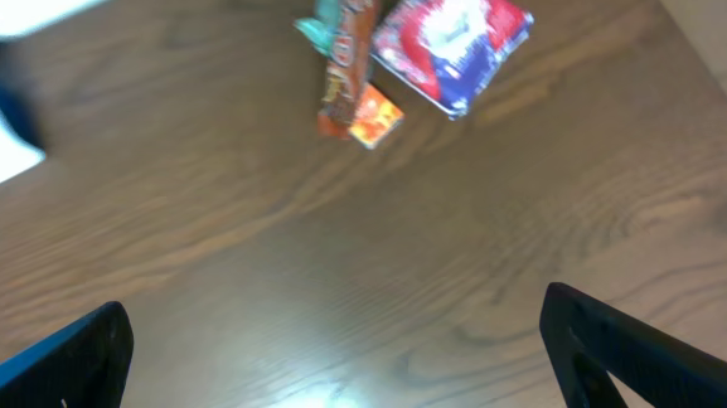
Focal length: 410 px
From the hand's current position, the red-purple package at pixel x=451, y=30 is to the right.
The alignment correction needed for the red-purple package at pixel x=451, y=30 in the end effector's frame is 129 mm right and 37 mm up.
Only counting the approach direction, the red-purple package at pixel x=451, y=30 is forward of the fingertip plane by 373 mm.
